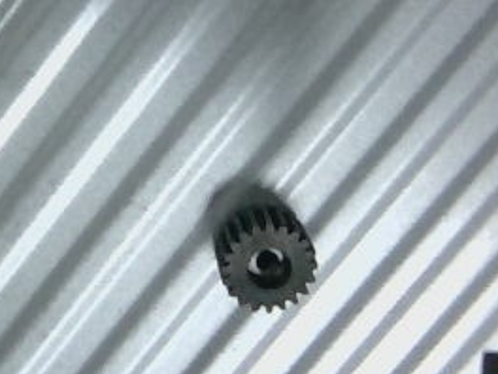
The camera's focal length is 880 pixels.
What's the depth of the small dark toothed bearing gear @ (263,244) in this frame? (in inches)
7.5 inches

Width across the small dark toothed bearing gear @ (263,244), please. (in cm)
2.1 centimeters

